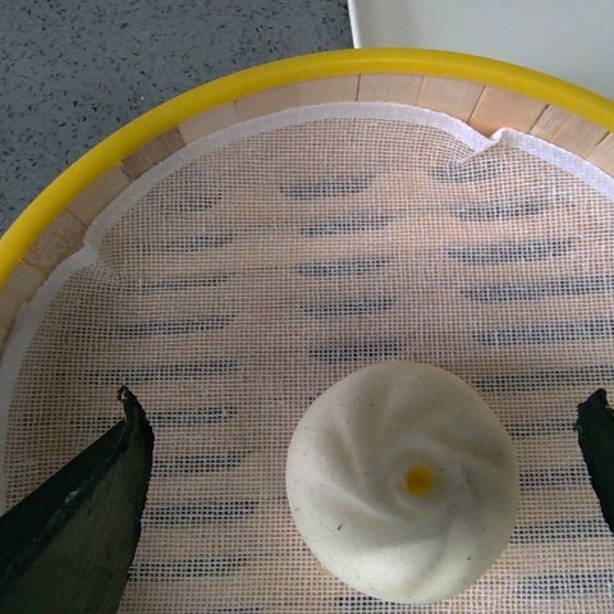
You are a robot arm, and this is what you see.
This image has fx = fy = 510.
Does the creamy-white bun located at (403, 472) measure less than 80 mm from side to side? Yes.
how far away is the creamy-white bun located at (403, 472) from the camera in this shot 10.8 cm.
